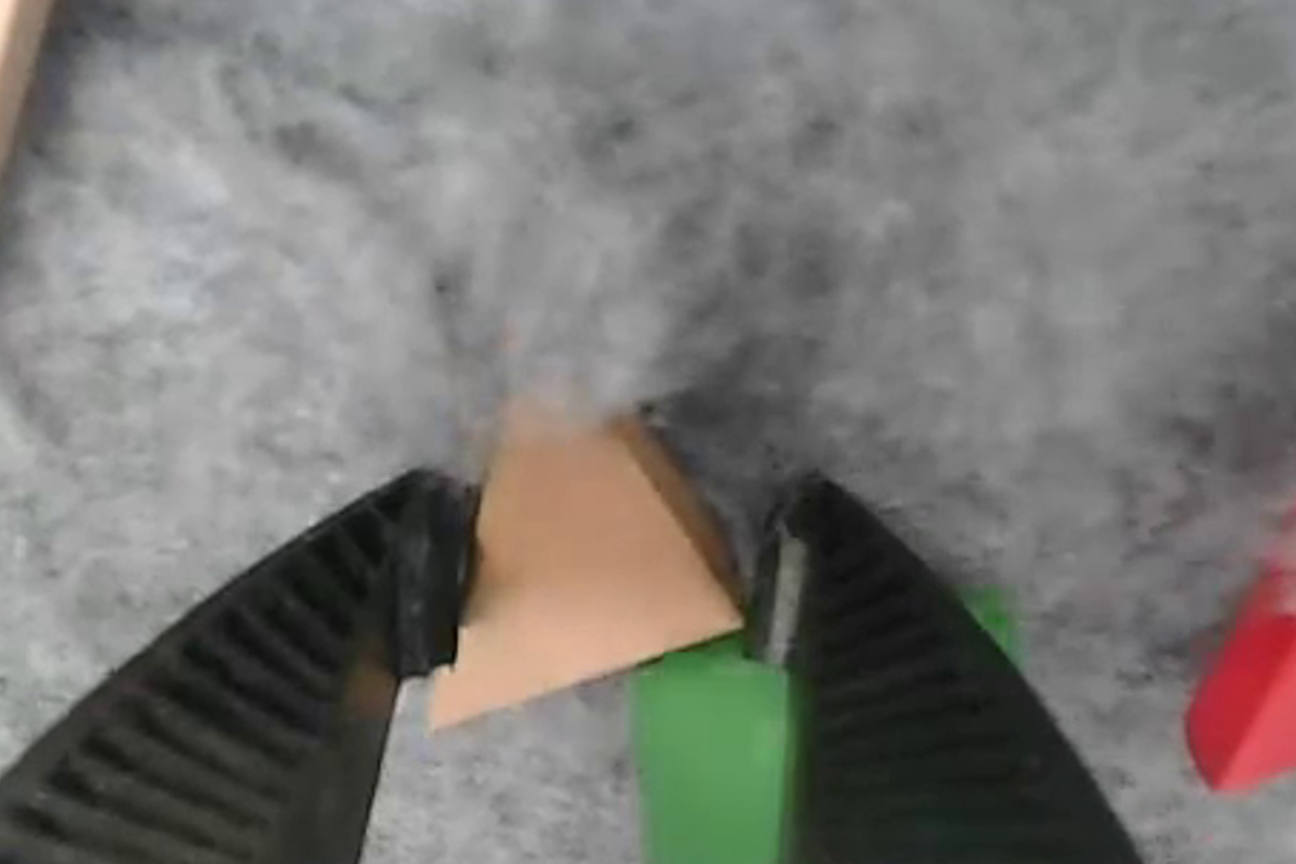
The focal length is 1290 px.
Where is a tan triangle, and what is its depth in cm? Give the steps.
Position in the image: (582, 582)
Edges: (507, 421), (591, 679)
Size in the image = sqrt((591 - 507)**2 + (679 - 421)**2) = 271 px
Real size ~ 2.5 cm
Distance from the camera = focal length * real size / size in the image = 1290 * 2.5 / 271 = 11.9 cm
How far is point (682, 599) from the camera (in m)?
0.114
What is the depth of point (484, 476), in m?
0.117
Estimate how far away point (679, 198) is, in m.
0.103
